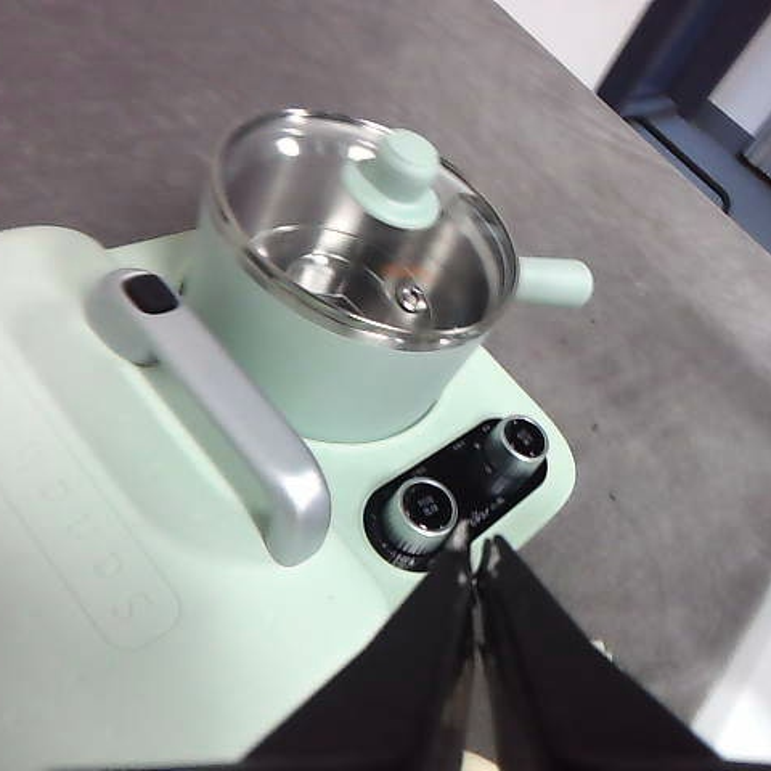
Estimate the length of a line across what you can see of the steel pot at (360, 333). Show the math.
Actual span ≈ 15.6 cm
Opposite edges: (246, 122), (456, 367)
Span in pixels = √((456 − 246)² + (367 − 122)²) = 323 px
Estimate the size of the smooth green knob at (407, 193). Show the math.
Actual span ≈ 4.1 cm
Opposite edges: (377, 148), (429, 225)
Span in pixels = √((429 − 377)² + (225 − 148)²) = 93 px
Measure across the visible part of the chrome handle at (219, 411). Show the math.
Actual span ≈ 13.8 cm
Opposite edges: (110, 273), (322, 542)
Span in pixels = √((322 − 110)² + (542 − 273)²) = 342 px
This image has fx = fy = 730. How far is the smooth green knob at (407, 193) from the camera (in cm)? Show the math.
Distance = focal length × actual span / span in pixels = 730 × 4.1 / 93 = 32.2 cm
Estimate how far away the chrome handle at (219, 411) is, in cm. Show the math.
Distance = focal length × actual span / span in pixels = 730 × 13.8 / 342 = 29.5 cm
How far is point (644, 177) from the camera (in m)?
0.90
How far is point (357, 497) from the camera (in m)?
0.36
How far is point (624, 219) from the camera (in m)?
0.80
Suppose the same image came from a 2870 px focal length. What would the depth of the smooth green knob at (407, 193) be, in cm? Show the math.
Distance = focal length × actual span / span in pixels = 2870 × 4.1 / 93 = 126.5 cm
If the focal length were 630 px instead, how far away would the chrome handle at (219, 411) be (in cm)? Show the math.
Distance = focal length × actual span / span in pixels = 630 × 13.8 / 342 = 25.4 cm
